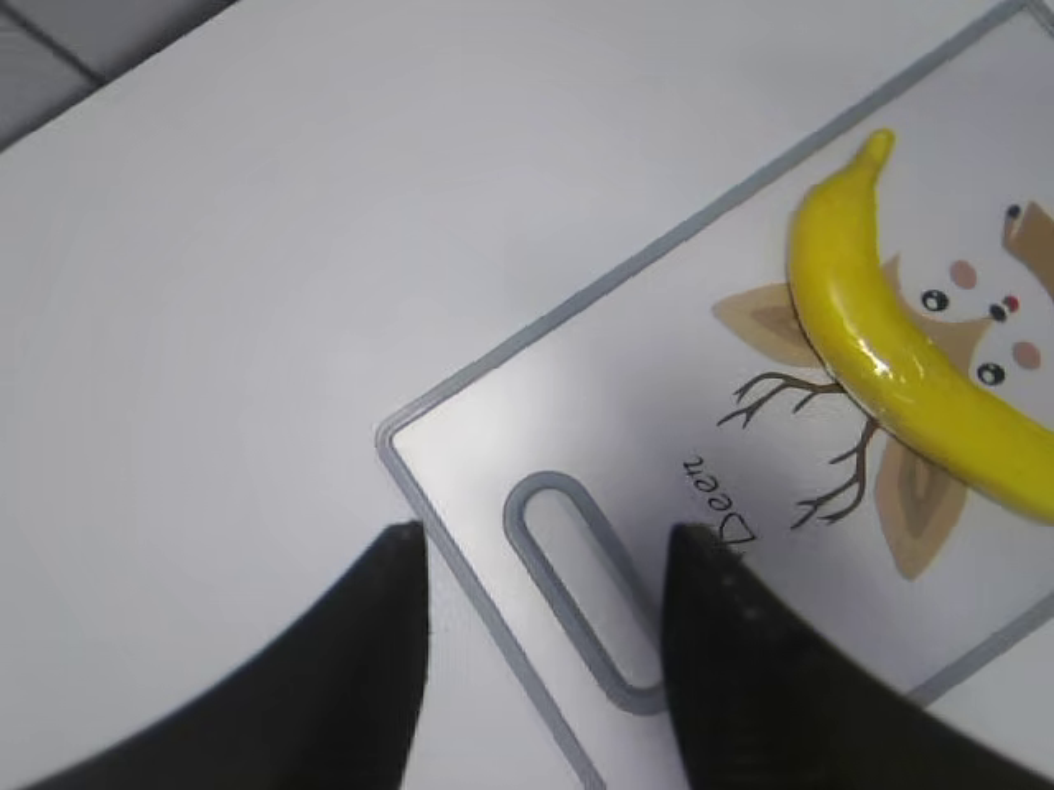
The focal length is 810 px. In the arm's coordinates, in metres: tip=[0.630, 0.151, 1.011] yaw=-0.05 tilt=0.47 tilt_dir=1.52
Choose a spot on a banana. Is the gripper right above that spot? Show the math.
Banana: at (858, 328)
Where the gripper would land: (536, 503)
Offset right in the picture ≈ 0.126 m
Offset up in the picture ≈ 0.071 m
Picture right, in the arm's axes = (cos(yaw), sin(yaw)) = (cos(-0.05), sin(-0.05)) = (0.999, -0.050)
Picture up, in the arm's axes = (-sin(yaw), cos(yaw)) = (0.050, 0.999)
Move = offset right * picture right + offset up * picture up = 0.126 * (0.999, -0.050) + 0.071 * (0.050, 0.999) = (0.129, 0.065) m
Goal = tip + move = (0.630, 0.151) + (0.129, 0.065) = (0.759, 0.216) m
Length of the move = sqrt(0.129^2 + 0.065^2) = 0.144 m
Lined up (within 0.02 m)? 0.144 >= 0.02, so no
